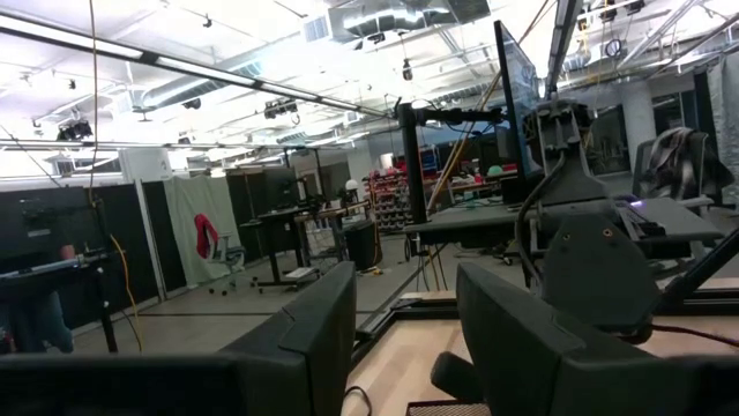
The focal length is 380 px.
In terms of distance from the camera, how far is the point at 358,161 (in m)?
5.189

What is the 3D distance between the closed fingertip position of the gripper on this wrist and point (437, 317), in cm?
74.3

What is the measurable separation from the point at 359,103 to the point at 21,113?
3.919 m

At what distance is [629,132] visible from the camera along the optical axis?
4632 millimetres

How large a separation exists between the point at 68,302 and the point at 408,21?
13.412 ft

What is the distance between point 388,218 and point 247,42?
256.4cm

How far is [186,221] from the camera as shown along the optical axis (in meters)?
4.606

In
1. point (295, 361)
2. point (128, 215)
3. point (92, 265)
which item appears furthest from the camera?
point (128, 215)

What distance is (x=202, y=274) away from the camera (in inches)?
183.51

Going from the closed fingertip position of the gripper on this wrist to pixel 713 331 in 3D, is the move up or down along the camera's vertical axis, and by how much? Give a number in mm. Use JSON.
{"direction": "down", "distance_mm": 167}

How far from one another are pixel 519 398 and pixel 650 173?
2856mm

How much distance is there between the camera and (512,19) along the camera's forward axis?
3.879m

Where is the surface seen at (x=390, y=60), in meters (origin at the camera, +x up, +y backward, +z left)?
(2.006, -4.958, -0.239)

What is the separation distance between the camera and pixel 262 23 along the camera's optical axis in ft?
12.122

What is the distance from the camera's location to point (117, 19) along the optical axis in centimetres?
311.8

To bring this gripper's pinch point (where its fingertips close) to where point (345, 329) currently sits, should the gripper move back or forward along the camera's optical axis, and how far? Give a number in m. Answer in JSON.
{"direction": "back", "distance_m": 0.025}

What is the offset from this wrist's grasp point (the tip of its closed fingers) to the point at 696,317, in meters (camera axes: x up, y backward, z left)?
(-0.158, -0.511, -0.534)

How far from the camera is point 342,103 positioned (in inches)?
205.59

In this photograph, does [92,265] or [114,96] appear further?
[114,96]

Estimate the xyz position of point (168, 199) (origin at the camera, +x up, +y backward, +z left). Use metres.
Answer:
(0.150, -4.519, 2.490)

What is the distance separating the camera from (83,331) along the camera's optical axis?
134.94 inches

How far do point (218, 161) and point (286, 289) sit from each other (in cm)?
235.2

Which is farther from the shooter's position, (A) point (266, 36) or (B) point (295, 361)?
(A) point (266, 36)

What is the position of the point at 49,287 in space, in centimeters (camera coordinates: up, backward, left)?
(-54.8, -268.4, 235.1)

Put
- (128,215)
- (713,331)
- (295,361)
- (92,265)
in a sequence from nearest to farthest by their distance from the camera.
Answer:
(295,361) < (713,331) < (92,265) < (128,215)

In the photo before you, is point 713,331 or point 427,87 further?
point 427,87

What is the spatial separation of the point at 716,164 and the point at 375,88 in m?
3.965
